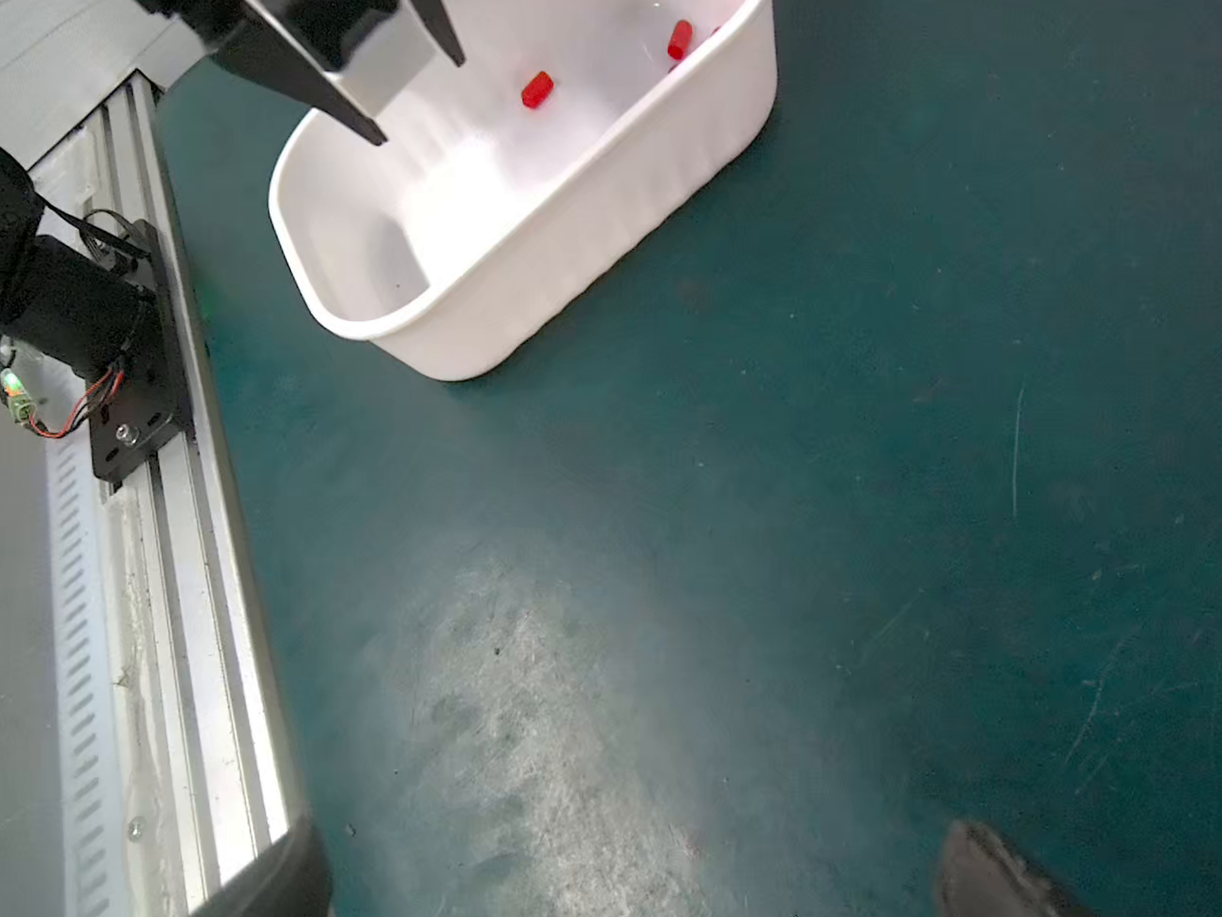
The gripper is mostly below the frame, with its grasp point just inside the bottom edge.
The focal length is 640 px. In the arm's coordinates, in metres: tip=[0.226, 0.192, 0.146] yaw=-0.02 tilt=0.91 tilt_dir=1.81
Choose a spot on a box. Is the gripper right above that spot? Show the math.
Box: at (582, 244)
Spot straight below the gripper: (753, 833)
Error right in the image ≈ -0.053 m
Error up in the image ≈ 0.220 m
Image right, in the arm's axes = (cos(yaw), sin(yaw)) = (cos(-0.02), sin(-0.02)) = (1.000, -0.020)
Image up, in the arm's axes = (-sin(yaw), cos(yaw)) = (0.020, 1.000)
Move = error right × image right + error up × image up = -0.053 × (1.000, -0.020) + 0.220 × (0.020, 1.000) = (-0.049, 0.221) m
New position = tip + move = (0.226, 0.192) + (-0.049, 0.221) = (0.177, 0.413) m
Distance to move = √((-0.049)² + 0.221²) = 0.226 m
Lined up (within 0.02 m)? 0.226 ≥ 0.02, so no
